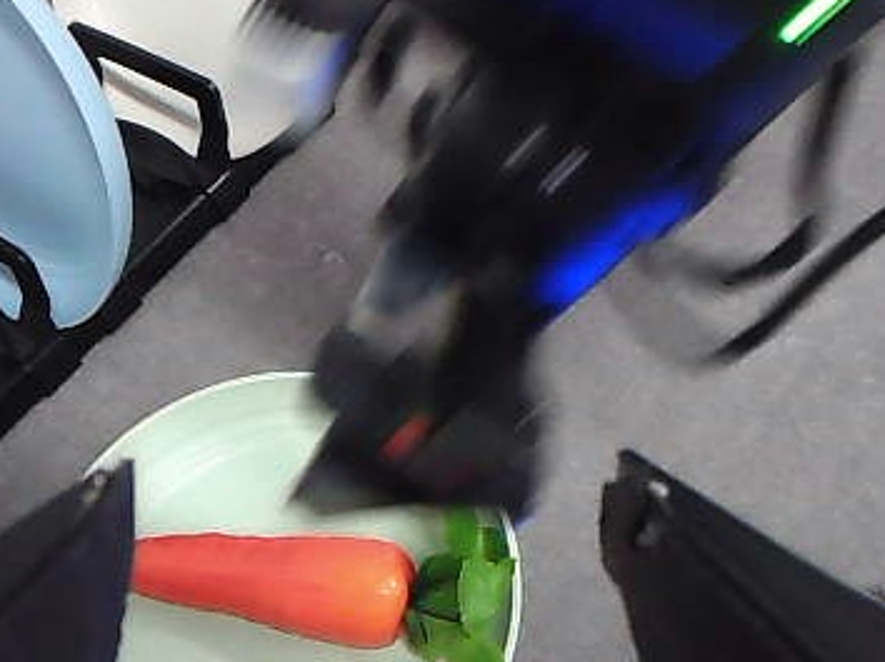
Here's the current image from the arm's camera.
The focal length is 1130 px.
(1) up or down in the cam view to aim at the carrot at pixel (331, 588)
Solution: Down
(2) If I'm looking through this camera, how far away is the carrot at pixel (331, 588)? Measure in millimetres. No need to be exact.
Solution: 448 millimetres
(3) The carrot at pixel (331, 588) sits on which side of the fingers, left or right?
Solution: Left
